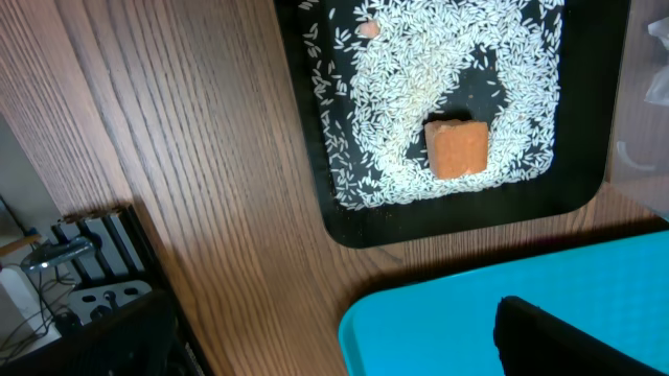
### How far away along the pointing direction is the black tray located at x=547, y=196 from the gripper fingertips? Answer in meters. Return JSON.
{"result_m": 0.163}

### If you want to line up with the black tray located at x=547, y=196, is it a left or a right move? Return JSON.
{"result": "right"}

